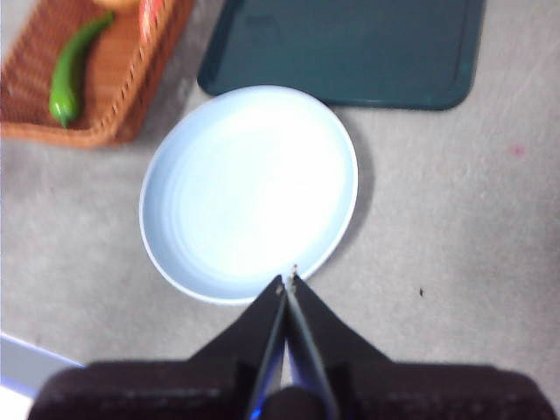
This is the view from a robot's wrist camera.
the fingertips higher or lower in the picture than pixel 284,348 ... higher
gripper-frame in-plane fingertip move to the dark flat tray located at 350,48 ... right by 6cm / up by 8cm
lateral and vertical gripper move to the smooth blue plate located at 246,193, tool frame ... left by 4cm / down by 5cm
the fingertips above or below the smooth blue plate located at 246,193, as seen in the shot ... below
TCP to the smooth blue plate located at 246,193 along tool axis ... 24cm
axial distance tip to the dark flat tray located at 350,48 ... 30cm
